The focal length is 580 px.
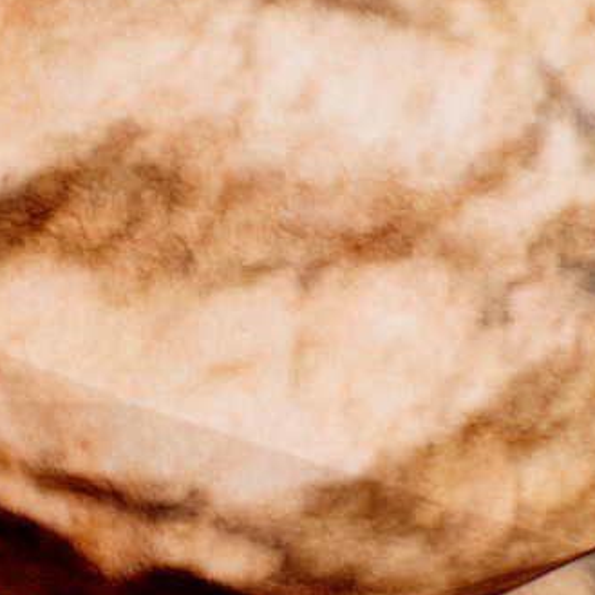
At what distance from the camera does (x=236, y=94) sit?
1934 mm

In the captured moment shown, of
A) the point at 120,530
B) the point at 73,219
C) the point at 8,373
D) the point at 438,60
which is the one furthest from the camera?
the point at 438,60

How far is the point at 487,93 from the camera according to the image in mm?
2313

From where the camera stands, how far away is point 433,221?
2.17m

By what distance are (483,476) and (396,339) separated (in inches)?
23.0

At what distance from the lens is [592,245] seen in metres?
2.44

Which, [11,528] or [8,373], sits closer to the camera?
[8,373]

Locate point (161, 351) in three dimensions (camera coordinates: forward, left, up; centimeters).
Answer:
(176, 43, -17)

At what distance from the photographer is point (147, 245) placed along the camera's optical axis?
1.86m

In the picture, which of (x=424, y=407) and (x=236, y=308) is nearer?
(x=236, y=308)

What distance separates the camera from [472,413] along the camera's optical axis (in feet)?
7.11

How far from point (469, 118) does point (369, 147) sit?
439 mm

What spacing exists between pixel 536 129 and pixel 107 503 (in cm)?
213

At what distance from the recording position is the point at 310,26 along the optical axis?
6.71 feet

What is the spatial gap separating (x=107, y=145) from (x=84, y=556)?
1575mm

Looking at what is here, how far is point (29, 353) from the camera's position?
1.71 meters

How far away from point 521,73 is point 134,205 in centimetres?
158

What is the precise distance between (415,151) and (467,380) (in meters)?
0.84

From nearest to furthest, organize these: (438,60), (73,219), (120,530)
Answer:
(73,219)
(120,530)
(438,60)

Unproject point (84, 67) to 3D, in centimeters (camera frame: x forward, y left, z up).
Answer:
(209, 81, 87)

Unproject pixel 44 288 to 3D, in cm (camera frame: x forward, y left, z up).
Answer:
(179, 83, 3)

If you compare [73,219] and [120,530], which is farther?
[120,530]

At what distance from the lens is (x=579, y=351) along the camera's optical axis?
237 centimetres
